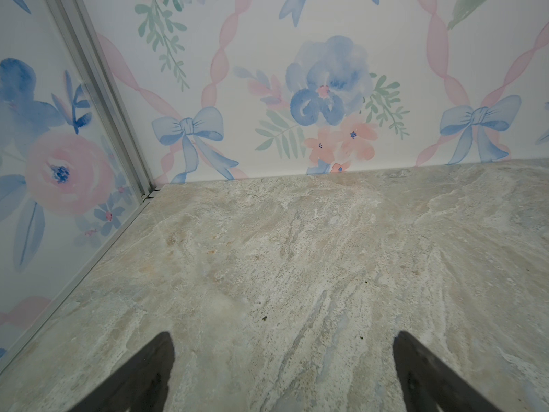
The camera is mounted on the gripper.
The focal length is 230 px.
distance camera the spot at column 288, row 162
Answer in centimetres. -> 49.5 centimetres
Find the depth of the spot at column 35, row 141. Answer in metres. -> 0.323 metres
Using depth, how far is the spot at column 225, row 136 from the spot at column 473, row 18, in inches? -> 18.2 inches
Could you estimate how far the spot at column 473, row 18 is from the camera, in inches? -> 14.3 inches
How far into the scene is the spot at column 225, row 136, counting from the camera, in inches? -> 18.6 inches
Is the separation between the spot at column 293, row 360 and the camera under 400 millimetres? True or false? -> true
